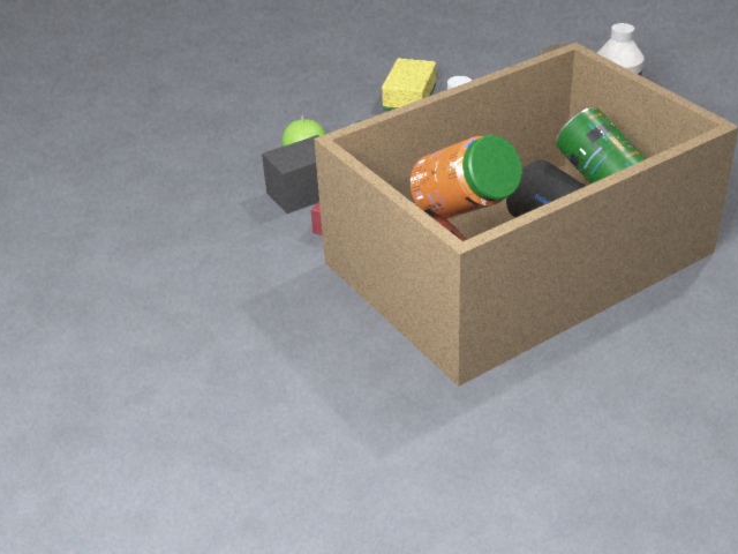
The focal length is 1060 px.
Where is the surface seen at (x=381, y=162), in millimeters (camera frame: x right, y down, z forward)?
(14, -131, 1208)

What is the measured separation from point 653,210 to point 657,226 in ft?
0.094

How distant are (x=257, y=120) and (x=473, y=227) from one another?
40.6cm

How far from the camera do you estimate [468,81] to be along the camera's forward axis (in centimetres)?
130.1

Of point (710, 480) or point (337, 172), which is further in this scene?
point (337, 172)

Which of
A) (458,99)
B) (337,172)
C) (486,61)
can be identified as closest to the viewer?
(337,172)

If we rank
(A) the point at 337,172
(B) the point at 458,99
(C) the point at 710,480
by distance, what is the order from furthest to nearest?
(B) the point at 458,99
(A) the point at 337,172
(C) the point at 710,480

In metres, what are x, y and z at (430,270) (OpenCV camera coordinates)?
(0.061, -0.006, 1.041)

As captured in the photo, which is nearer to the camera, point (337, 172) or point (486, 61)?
point (337, 172)

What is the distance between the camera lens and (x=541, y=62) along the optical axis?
1.274 metres

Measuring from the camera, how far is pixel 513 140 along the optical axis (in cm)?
131.6

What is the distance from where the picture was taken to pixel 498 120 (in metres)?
1.283

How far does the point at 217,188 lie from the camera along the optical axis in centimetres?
139.4

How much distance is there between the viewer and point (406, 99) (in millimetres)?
1516

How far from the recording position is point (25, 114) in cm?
157.1

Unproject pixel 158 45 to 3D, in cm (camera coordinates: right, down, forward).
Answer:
(-34.3, -37.7, 173.6)

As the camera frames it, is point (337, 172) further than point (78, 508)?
Yes

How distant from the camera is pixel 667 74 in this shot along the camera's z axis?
62.60 inches

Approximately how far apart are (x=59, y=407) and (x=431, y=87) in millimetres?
750

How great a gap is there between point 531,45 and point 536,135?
398 millimetres

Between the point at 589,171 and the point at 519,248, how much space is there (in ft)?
0.761

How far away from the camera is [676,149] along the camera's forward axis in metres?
1.106

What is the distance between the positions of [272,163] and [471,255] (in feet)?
1.360
